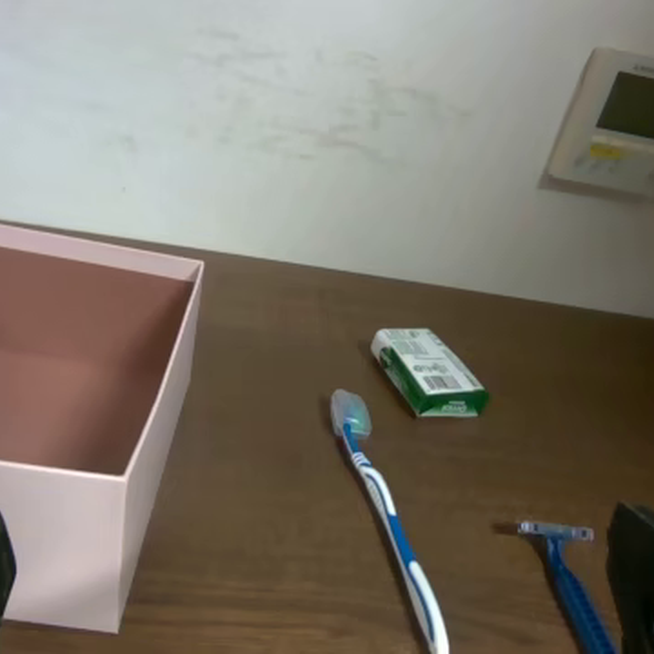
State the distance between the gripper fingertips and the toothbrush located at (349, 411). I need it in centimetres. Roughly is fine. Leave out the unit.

30

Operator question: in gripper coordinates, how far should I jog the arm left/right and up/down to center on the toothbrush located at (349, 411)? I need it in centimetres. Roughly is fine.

right by 4; down by 15

